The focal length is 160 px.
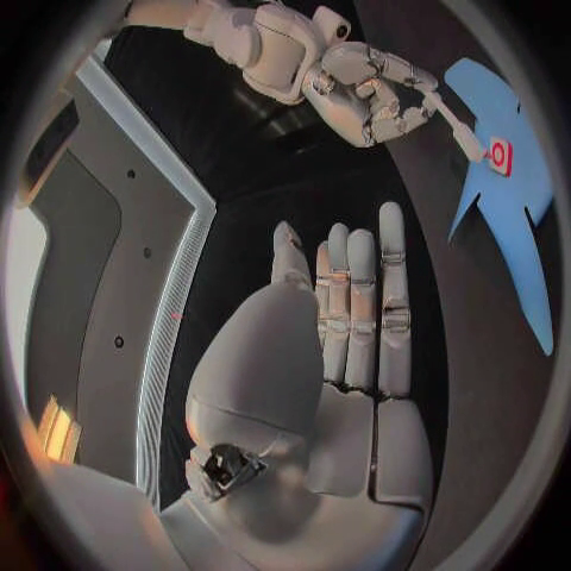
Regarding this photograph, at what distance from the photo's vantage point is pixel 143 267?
3.380 ft
